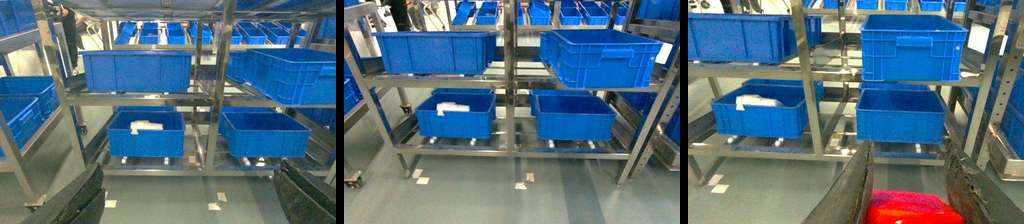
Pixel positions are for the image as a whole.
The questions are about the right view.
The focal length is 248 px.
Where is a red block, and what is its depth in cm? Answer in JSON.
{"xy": [910, 217], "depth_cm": 7.7}
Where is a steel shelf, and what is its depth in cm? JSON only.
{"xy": [802, 53], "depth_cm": 85.8}
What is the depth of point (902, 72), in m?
0.765
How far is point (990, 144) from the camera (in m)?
1.086
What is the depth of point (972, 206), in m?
0.069
